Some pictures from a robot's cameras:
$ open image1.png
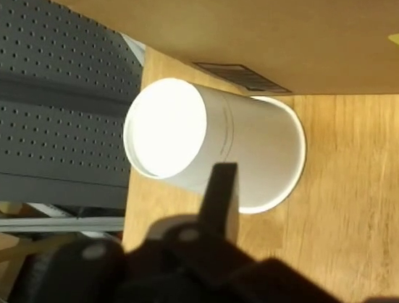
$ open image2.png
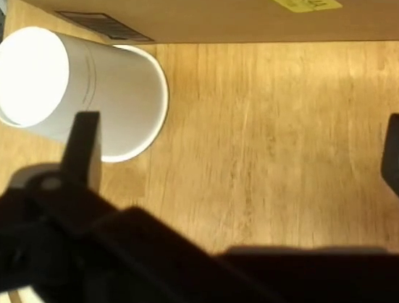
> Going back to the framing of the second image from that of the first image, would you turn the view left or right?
Right
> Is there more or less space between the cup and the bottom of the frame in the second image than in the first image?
More
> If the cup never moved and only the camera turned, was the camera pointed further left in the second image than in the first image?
No
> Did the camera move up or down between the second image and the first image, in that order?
Up
